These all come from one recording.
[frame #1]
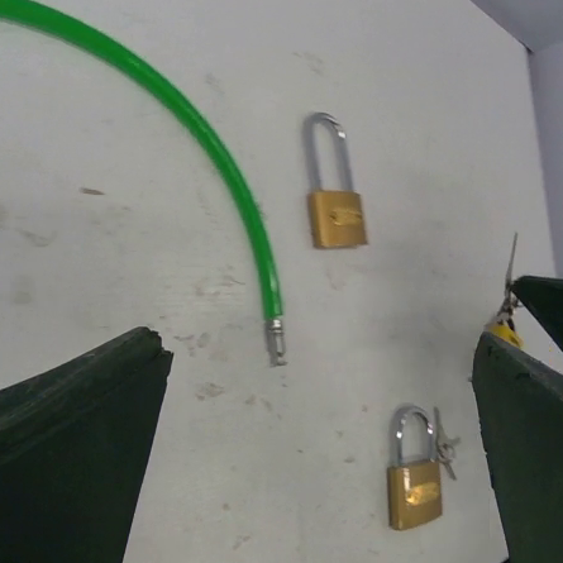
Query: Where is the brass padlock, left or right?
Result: Right
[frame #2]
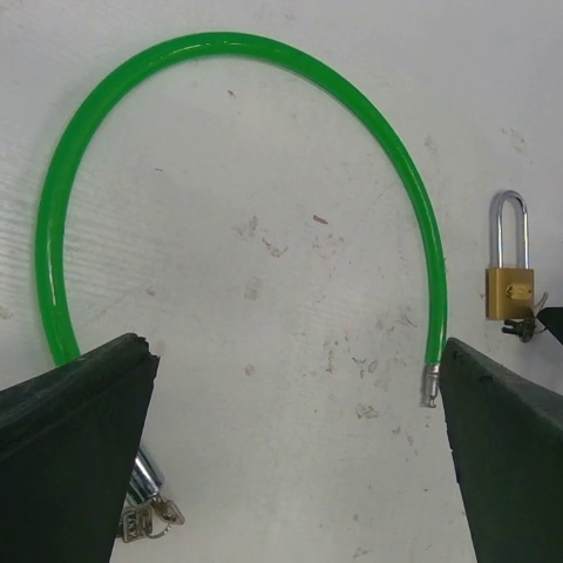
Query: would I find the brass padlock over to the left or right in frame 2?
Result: Right
